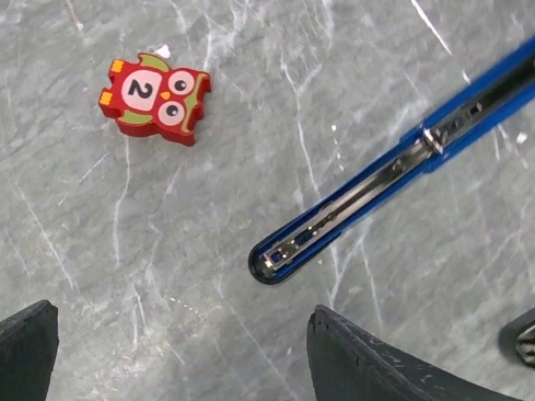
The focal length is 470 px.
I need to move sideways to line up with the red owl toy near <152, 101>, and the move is 0.03 meters left.
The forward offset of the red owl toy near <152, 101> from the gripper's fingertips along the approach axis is 0.21 meters.
